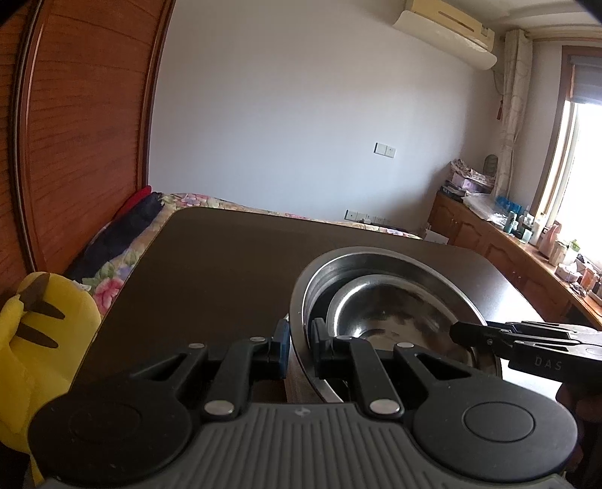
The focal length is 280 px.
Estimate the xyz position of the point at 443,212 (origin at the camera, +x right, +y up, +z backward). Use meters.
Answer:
(1.147, 0.391, -2.084)

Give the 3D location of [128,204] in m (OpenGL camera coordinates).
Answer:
(-0.712, 0.223, -0.950)

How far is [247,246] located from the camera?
0.391 m

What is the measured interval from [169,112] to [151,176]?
553 mm

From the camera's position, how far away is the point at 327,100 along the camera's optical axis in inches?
71.38

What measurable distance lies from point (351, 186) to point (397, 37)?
4.326 feet

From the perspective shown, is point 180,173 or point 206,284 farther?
point 180,173

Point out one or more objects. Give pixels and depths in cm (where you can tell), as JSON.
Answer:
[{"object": "flowered bed", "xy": [120, 275]}, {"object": "smaller steel bowl", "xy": [388, 301], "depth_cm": 21.4}, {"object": "yellow plush toy", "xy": [41, 324]}, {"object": "dark tabletop", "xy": [211, 263], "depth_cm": 33.9}, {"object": "big steel bowl", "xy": [380, 260], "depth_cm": 21.5}]

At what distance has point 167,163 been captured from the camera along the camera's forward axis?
1.951 meters

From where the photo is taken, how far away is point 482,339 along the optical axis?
0.172 metres

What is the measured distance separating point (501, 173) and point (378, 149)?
1.022 metres

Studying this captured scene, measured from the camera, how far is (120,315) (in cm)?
23.4

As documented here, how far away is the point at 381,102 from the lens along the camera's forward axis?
1.824 m

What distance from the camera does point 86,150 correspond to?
0.612 m

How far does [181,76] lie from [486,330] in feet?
7.506

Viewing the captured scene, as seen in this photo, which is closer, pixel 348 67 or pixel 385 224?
pixel 348 67

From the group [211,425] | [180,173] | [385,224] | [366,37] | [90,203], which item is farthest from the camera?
[385,224]

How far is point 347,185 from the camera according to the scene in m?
2.154
